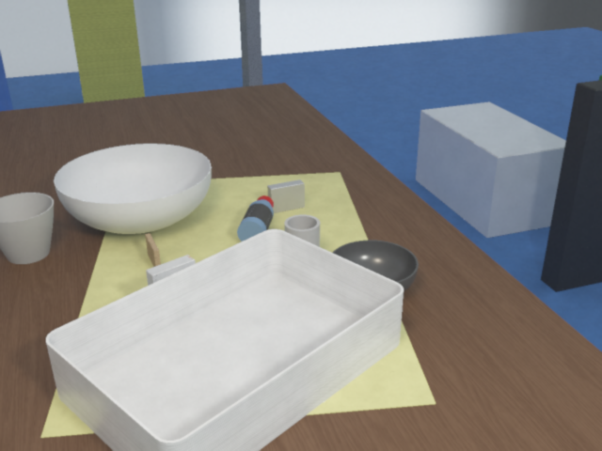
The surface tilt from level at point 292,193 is 90°.
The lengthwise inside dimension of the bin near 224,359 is 13 inches.
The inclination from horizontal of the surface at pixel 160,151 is 84°.
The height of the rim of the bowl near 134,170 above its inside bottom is 3 inches.
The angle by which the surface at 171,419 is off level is 0°.
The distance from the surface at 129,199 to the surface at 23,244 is 9 inches.
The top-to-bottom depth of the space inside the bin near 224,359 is 3 inches.
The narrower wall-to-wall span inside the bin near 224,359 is 9 inches.
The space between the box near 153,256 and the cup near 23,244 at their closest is 5 inches.
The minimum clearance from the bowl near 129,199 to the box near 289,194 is 4 inches.
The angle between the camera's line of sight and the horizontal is 27°.
